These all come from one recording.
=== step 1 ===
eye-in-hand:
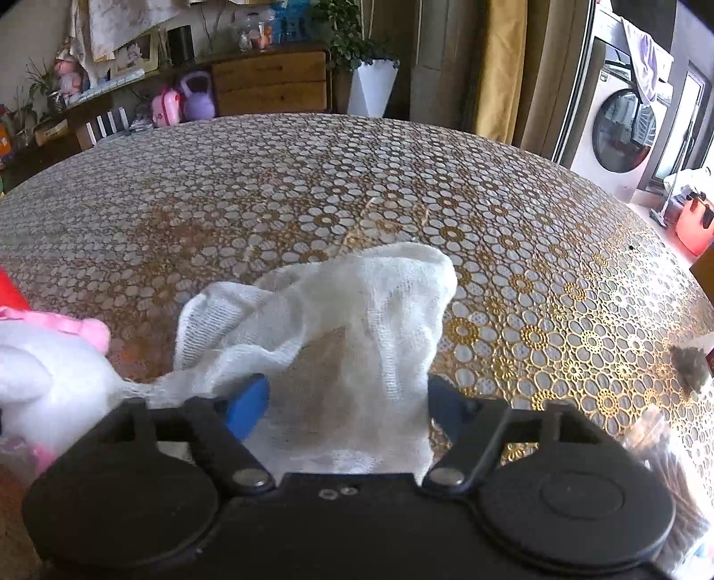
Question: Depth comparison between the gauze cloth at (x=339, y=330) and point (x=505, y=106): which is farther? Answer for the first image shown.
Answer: point (x=505, y=106)

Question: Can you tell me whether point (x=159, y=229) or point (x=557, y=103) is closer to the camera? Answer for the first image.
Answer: point (x=159, y=229)

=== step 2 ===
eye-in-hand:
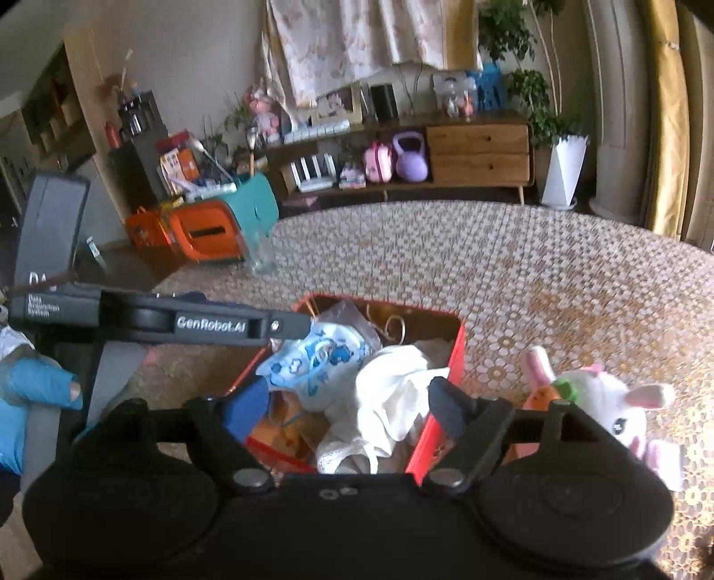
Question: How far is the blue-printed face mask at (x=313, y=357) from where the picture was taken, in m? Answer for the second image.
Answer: 0.302 metres

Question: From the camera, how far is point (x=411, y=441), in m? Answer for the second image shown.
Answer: 0.223 metres

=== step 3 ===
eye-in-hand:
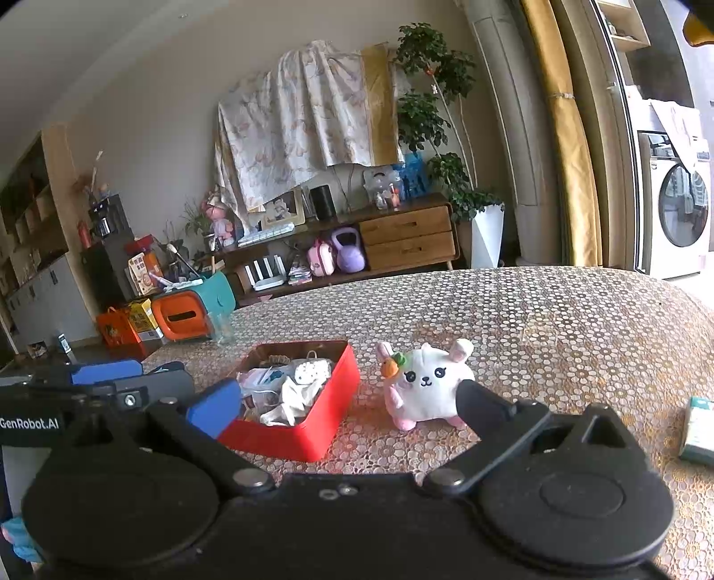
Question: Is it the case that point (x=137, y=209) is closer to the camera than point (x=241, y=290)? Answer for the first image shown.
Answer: nope

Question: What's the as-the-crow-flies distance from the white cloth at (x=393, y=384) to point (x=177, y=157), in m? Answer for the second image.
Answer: 2.477 metres

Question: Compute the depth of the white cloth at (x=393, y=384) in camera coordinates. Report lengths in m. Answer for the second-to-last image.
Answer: 0.232 metres

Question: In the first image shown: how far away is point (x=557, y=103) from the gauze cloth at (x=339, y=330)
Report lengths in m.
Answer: 1.394 metres

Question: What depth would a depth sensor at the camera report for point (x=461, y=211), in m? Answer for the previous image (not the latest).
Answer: 0.586 metres

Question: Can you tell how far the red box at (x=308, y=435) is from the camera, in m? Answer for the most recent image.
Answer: 0.349 metres

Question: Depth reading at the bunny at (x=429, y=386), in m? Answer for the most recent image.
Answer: 0.338 metres

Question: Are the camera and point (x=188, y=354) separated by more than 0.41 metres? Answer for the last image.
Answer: yep

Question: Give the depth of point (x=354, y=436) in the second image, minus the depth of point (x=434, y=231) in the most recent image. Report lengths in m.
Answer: -1.508 metres

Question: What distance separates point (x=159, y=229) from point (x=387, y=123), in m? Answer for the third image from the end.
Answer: 0.313 metres

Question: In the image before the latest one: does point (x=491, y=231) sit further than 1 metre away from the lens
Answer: nope

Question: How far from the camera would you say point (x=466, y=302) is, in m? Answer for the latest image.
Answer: 0.625 metres

